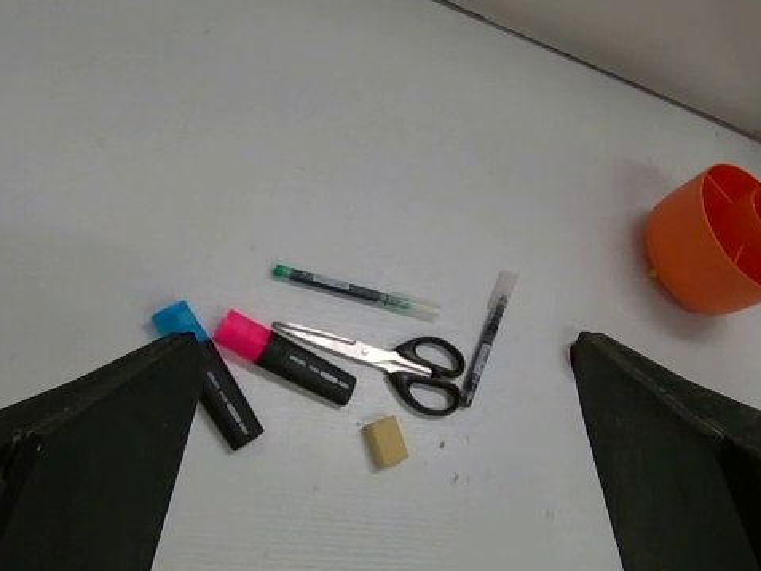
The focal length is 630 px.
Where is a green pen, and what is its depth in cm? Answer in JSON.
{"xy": [401, 303], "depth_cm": 50.8}
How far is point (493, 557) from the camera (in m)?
0.460
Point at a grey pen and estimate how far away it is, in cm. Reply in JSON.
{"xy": [508, 279], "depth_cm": 57.7}
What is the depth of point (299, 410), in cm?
43.8
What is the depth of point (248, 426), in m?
0.405
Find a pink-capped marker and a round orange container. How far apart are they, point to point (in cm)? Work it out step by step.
Pink-capped marker: pixel (241, 335), depth ≈ 42.4 cm
Round orange container: pixel (723, 244), depth ≈ 62.4 cm
Difference across the image ≈ 43.5 cm
Depth difference = 62.4 − 42.4 = 20.0 cm
Total distance = √(difference across the image² + depth difference²) = √(43.5² + 20.0²) = 47.9 cm
